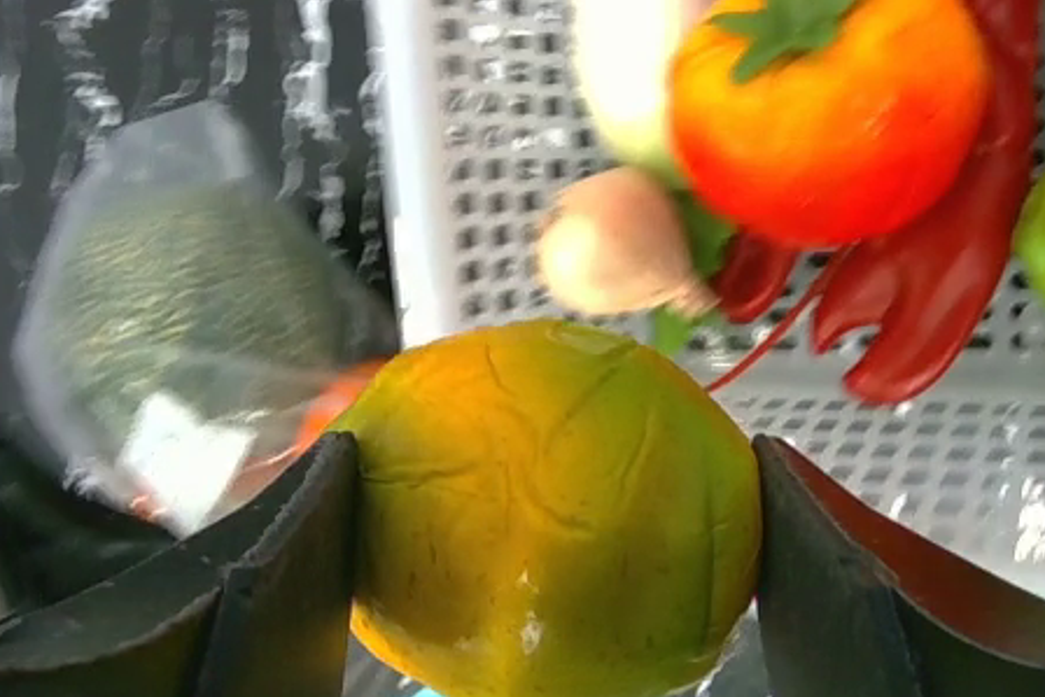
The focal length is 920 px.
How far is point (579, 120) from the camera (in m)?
0.314
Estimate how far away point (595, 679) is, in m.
0.122
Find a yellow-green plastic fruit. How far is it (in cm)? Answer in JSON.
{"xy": [549, 574], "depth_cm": 11.9}
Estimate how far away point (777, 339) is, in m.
0.319
